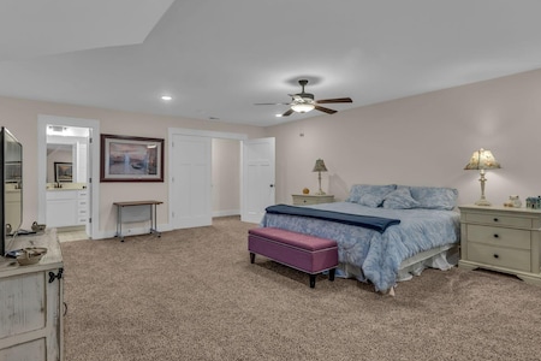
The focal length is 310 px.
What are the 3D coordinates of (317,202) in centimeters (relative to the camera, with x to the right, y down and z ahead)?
(86, 41, 594)

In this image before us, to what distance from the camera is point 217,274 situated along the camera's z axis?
3.46m

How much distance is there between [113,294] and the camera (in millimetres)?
2862

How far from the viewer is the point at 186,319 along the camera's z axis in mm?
2418

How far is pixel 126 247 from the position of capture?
468cm

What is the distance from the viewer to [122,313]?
97.8 inches

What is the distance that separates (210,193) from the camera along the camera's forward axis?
6777mm

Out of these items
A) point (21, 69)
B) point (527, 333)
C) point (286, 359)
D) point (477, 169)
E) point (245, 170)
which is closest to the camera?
point (286, 359)

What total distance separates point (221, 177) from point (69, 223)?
3.67 metres

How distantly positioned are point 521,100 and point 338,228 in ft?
8.82

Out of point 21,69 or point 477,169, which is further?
point 477,169

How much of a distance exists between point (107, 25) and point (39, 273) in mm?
1195

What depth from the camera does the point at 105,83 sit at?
12.5ft

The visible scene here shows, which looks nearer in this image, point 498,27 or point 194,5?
point 194,5

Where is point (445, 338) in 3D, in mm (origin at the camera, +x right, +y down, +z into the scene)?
(1186, 1081, 2262)

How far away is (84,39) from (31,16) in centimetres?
30

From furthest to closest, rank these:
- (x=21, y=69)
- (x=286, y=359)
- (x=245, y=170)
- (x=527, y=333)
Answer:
1. (x=245, y=170)
2. (x=21, y=69)
3. (x=527, y=333)
4. (x=286, y=359)

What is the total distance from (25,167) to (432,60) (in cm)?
570

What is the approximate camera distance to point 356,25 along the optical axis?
99.0 inches

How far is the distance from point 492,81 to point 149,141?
5.39 metres

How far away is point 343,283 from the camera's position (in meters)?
3.29

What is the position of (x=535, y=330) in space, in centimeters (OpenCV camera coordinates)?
(190, 108, 243)

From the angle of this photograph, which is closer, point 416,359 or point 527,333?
point 416,359
